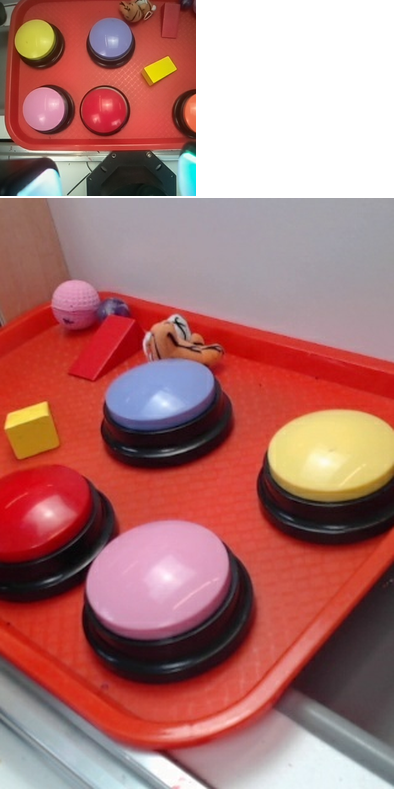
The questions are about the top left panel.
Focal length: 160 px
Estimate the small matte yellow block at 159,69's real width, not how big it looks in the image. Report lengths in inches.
1.2 in
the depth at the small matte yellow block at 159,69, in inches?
10.7 in
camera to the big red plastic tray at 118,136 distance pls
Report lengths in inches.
11.1 in
